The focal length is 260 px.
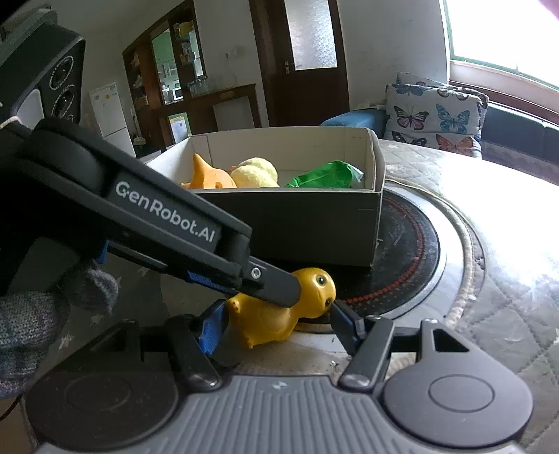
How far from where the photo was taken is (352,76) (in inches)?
65.00

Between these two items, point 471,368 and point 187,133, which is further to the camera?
point 187,133

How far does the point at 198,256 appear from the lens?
0.256 ft

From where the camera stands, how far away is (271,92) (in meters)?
2.22

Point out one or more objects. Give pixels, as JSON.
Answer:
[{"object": "table", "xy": [507, 217]}]

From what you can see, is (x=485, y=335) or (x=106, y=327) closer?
(x=485, y=335)

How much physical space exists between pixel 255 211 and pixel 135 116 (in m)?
5.17

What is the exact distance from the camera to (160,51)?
10.435 ft

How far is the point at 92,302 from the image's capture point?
3.58 inches

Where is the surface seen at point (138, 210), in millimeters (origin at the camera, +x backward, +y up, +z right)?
(-65, 9, -39)

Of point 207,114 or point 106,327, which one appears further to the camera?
point 207,114

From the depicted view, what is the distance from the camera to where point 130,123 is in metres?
3.86

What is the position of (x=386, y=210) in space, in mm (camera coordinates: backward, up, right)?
(-275, 35, 122)

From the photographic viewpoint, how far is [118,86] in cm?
331.4

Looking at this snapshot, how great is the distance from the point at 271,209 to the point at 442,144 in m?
1.42

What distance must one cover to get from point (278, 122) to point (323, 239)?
252.1 centimetres

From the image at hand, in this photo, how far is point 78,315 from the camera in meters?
0.19

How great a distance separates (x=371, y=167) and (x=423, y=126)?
1341 mm
